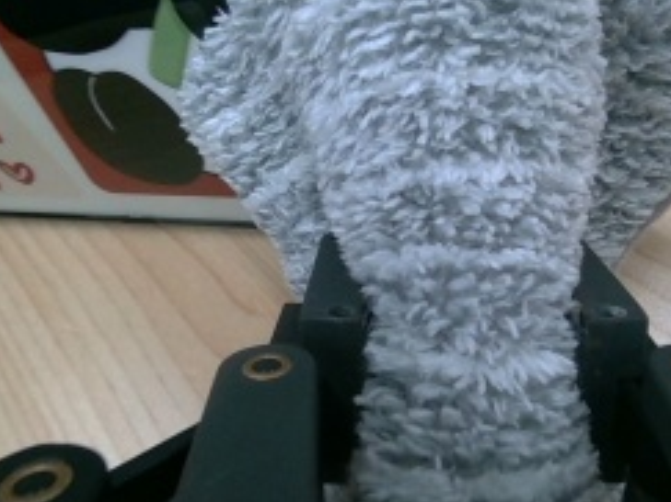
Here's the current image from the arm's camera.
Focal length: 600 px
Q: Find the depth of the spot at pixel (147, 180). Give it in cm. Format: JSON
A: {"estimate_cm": 18.4}
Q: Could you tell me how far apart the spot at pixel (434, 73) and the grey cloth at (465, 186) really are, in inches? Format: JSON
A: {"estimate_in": 0.6}
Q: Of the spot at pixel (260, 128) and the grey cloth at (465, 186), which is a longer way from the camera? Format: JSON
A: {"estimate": "spot at pixel (260, 128)"}
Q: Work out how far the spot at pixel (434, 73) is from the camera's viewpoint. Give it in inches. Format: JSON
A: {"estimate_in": 3.0}
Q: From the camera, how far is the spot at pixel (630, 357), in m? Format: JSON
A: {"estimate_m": 0.075}
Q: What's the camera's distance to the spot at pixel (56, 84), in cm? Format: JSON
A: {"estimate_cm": 16.1}
